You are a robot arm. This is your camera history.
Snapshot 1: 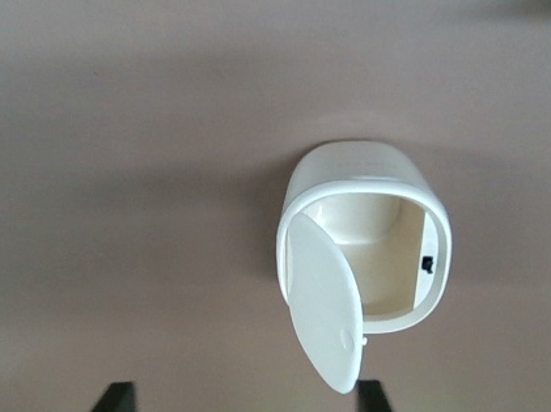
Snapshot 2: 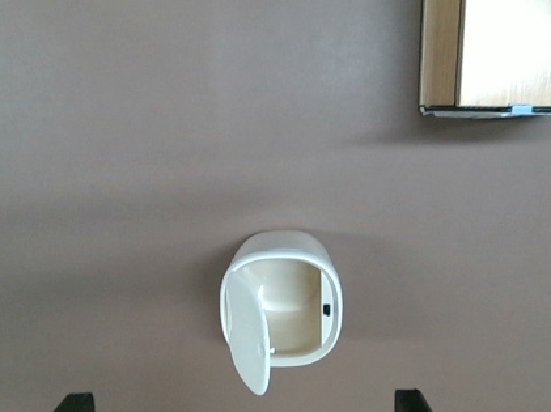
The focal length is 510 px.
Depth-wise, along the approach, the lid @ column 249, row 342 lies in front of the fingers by 37.5 cm.
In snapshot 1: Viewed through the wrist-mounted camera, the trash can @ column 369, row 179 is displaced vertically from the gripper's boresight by 4.9 cm up.
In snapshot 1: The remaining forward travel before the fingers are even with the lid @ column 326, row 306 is 19.3 cm.
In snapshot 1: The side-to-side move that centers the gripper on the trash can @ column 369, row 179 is 7.4 cm to the right.
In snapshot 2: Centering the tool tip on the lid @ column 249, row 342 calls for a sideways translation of 2.7 cm to the left.
